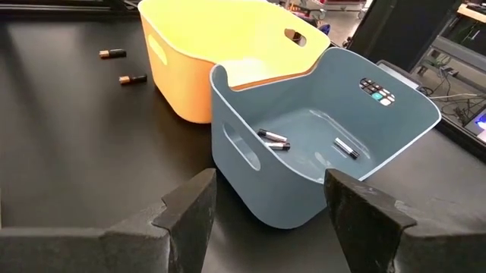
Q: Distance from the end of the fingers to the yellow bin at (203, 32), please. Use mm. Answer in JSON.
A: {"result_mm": 418}
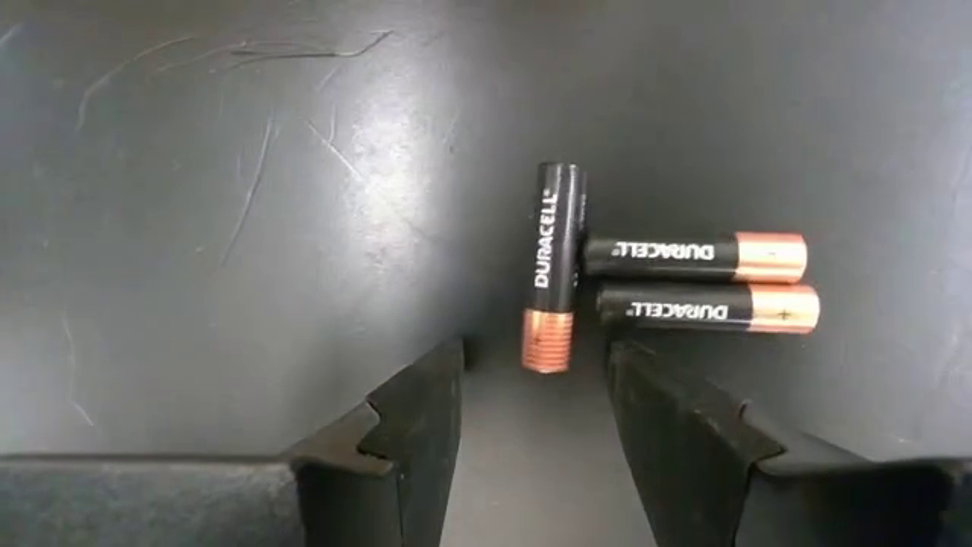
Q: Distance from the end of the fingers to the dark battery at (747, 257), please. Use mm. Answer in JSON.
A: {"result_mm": 54}
